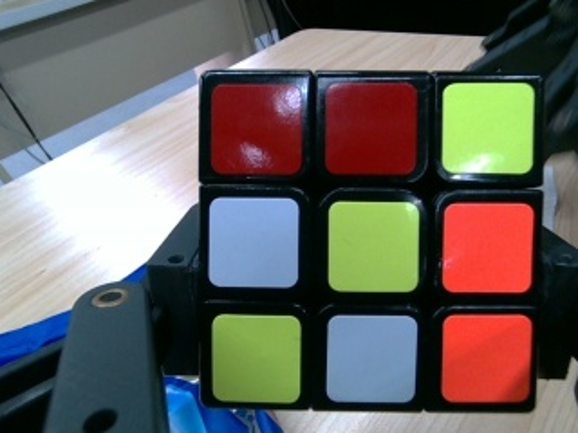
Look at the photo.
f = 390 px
### Say the depth of point (58, 228).
32.7 centimeters.

### Point (103, 159) vs the puzzle cube @ (371, 239): how much deeper into the scene is the first?
34.2 centimeters.

### From this vantage point, how far off is point (351, 289)?
7.0 centimeters.

